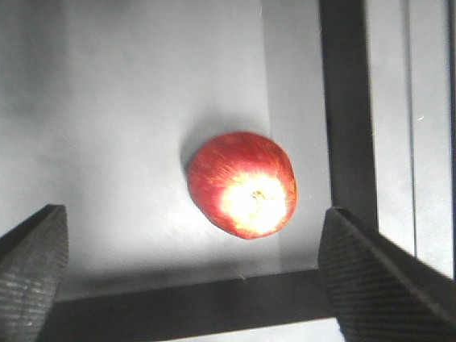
Along the approach axis only, how far from the fingertips to the apple @ (x=242, y=185) in centimeters? 11.0 centimetres
In this wrist-cam shot, is the apple @ (x=242, y=185) right of the fingers? Write 1 for yes and 0 for no. 1
